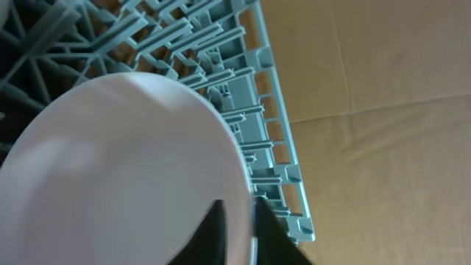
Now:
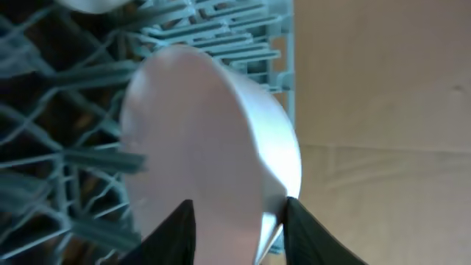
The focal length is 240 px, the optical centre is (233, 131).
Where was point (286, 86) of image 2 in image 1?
[266, 63]
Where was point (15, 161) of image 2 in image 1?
out of view
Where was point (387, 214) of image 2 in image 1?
[421, 179]
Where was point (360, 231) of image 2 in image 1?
[393, 202]
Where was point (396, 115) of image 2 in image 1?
[410, 64]
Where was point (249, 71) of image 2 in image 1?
[223, 57]
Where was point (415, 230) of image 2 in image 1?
[459, 191]
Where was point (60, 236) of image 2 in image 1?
out of view
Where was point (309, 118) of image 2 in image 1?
[311, 89]
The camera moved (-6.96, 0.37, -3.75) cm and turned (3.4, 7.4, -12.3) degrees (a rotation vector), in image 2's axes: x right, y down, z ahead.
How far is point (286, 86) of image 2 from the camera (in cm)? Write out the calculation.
Same point in image 1: (266, 63)
Lens distortion: small
With the camera's turn undone = (266, 63) rotated by (-3.4, -7.4, 12.3) degrees = (247, 84)
Parallax in x = 247 − 286 = -39 px
Pixels from centre = 247 − 233 = 14 px
Depth = (focal length × move right − pixels from centre × move ahead) / parallax = (240 × (-6.96) − 14 × (-3.75)) / (-39) = (-1670.4 − (-52.5)) / (-39) = -1617.9 / (-39) = 41.5 cm
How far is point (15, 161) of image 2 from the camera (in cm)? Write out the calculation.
Same point in image 1: out of view, so can't triangulate
Depth by eye ≈ 14.8 cm
